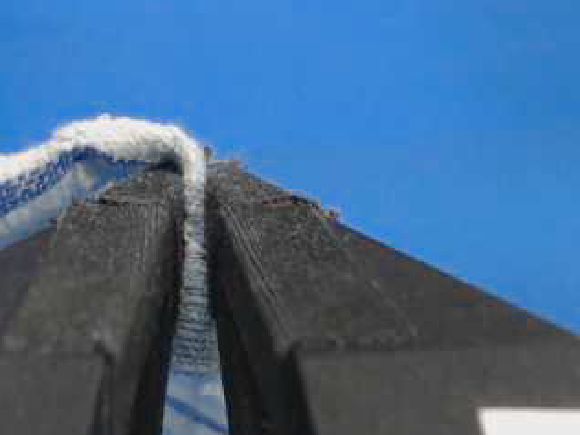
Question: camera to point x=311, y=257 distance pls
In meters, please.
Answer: approx. 0.108 meters

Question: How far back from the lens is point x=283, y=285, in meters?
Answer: approx. 0.100 meters

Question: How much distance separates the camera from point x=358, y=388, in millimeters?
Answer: approx. 78 millimeters

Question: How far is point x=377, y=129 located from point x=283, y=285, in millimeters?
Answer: approx. 274 millimeters

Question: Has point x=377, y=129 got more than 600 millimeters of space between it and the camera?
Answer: nope

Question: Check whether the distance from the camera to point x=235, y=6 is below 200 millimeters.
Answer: nope

